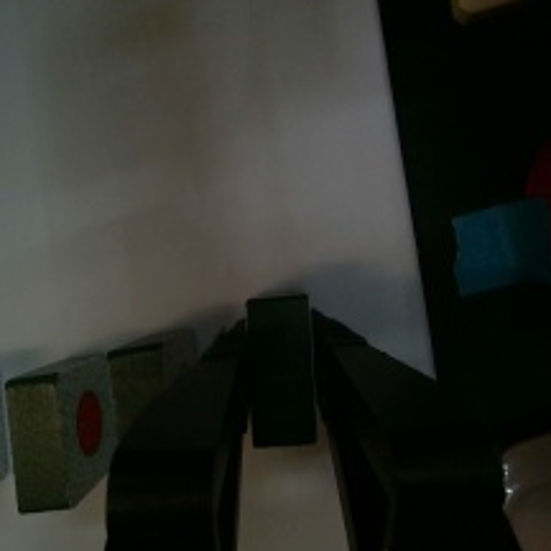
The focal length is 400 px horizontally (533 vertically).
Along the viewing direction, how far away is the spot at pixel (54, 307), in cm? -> Approx. 17 cm
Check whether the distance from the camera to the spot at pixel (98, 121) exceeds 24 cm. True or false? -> False
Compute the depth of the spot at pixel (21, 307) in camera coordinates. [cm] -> Approx. 17 cm
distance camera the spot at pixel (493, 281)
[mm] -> Approx. 158 mm
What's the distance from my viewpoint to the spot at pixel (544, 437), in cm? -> Approx. 15 cm
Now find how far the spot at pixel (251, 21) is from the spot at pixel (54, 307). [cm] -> Approx. 12 cm
